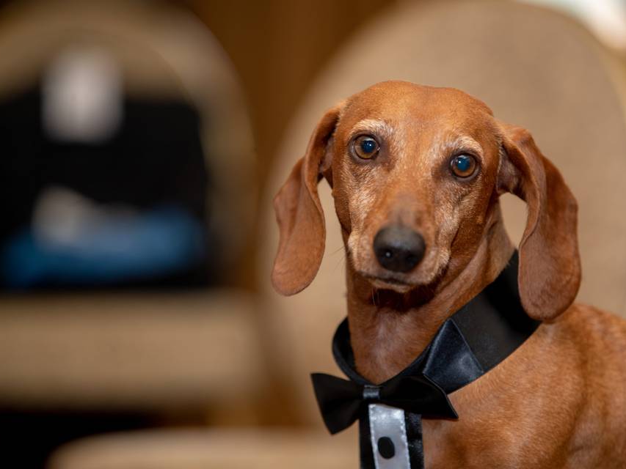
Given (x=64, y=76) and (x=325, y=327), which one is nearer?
(x=325, y=327)

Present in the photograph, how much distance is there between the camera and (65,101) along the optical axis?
2.30 meters

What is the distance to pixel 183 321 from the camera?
6.38 ft

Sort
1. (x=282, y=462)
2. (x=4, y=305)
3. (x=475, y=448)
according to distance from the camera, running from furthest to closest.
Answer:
(x=4, y=305) > (x=282, y=462) > (x=475, y=448)

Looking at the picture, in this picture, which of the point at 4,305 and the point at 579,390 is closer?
the point at 579,390

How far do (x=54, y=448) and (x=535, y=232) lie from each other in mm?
1948

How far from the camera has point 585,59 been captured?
0.96 meters

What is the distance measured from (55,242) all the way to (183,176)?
1.22ft

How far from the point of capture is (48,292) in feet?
6.90

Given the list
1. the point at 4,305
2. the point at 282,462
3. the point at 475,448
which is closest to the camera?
the point at 475,448

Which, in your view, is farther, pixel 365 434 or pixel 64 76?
pixel 64 76

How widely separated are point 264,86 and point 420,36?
1.19 m

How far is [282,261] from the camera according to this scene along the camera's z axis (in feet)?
2.06

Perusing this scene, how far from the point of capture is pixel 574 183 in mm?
967

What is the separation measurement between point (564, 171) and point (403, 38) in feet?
0.95

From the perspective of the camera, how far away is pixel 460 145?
1.83 feet

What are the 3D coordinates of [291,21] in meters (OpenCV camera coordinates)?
(-0.05, -0.55, 2.17)

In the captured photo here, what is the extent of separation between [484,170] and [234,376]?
141 centimetres

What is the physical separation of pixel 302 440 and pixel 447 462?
2.10 ft

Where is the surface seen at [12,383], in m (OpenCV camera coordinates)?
(-0.64, 0.32, 1.79)

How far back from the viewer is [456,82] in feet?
3.43

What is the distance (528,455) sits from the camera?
22.1 inches

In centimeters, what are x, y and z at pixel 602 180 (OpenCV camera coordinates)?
(33, -6, 95)
